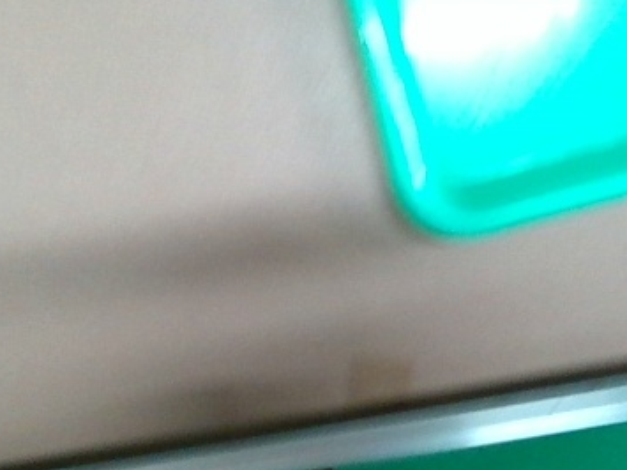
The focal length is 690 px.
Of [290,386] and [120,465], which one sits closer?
[120,465]

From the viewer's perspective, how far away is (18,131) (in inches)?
11.66

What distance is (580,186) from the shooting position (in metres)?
0.272

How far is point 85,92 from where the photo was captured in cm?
29.3

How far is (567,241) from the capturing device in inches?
11.51

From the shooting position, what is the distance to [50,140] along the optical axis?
0.972 feet

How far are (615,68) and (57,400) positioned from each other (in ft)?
0.928

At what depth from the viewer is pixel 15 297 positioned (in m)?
0.306

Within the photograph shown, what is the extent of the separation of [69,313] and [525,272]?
20.3 centimetres

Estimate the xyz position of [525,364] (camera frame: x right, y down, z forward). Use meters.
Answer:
(0.095, 0.058, 0.301)

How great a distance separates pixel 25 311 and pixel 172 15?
0.145 metres

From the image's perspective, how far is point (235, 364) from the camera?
306 millimetres

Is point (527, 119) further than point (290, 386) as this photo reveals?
No

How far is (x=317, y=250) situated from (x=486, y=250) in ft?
0.240

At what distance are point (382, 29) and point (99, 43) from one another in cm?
11.7

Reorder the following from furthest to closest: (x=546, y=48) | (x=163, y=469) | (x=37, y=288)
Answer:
(x=37, y=288) > (x=546, y=48) > (x=163, y=469)

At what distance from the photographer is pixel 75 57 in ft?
0.956

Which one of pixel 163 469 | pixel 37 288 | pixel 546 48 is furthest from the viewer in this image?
pixel 37 288

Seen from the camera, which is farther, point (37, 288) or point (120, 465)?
point (37, 288)

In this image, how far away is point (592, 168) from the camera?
0.909 ft

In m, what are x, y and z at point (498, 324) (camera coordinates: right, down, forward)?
(0.082, 0.040, 0.299)

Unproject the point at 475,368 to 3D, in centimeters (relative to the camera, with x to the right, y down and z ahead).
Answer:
(7.3, 6.0, 30.2)

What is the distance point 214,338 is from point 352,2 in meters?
0.151
